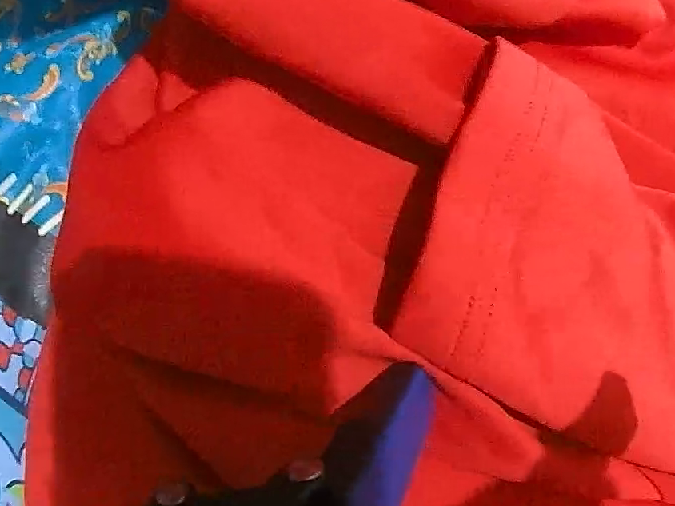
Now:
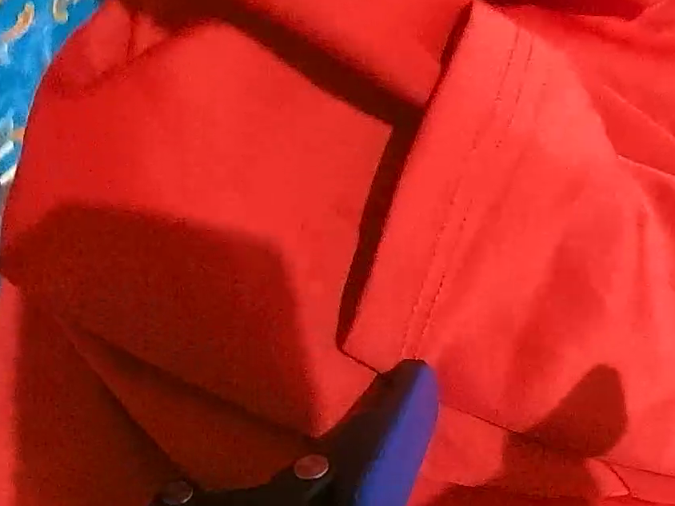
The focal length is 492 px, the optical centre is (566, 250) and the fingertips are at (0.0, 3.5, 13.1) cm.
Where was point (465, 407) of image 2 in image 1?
[489, 416]
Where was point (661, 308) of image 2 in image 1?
out of view
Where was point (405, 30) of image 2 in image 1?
[424, 76]
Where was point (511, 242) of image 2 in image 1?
[532, 266]
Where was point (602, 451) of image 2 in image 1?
[623, 456]
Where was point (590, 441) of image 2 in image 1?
[608, 447]
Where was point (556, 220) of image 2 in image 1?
[574, 243]
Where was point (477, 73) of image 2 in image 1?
[497, 110]
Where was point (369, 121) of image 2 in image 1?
[394, 162]
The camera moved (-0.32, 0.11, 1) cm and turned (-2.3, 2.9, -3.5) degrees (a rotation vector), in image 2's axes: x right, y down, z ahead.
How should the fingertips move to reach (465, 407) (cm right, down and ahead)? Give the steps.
Match in image 1: (489, 416)
Lens distortion: too large to triangulate
Depth ≈ 12.3 cm
Right of the camera ≈ -2.7 cm
Down from the camera ≈ 4.1 cm
Offset = (right, down, depth) - fingertips = (-2.7, 4.1, 12.3) - (0.0, 3.5, 13.1) = (-2.7, 0.6, -0.8) cm
Would the fingertips close on that exact spot? maybe
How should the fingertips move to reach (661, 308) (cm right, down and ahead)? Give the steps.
Match in image 1: out of view, so can't triangulate
Depth ≈ 15.9 cm
Right of the camera = (x - centre x) · depth / focal length = (661 - 566) · 15.9 / 492 = 3.1 cm
Down from the camera = (y - centre y) · depth / focal length = (308 - 250) · 15.9 / 492 = 1.9 cm
Offset = (right, down, depth) - fingertips = (3.1, 1.9, 15.9) - (0.0, 3.5, 13.1) = (3.1, -1.6, 2.8) cm
Would the fingertips close on that exact spot? no
